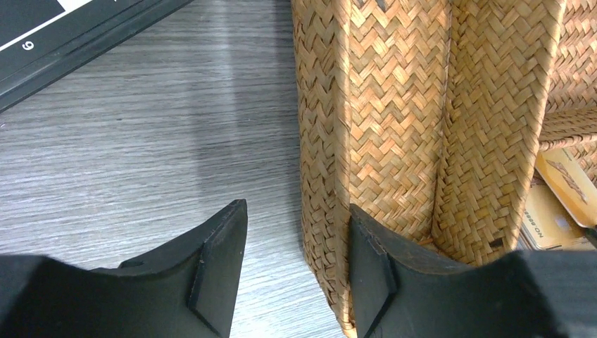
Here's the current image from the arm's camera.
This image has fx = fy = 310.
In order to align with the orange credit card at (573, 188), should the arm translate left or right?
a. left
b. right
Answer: b. right
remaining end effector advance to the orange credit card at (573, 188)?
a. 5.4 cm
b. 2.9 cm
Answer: b. 2.9 cm
